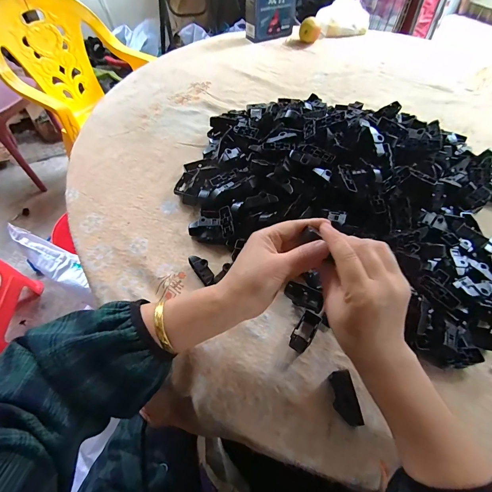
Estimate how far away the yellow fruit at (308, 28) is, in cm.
83.9
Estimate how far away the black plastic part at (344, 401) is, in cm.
29.2
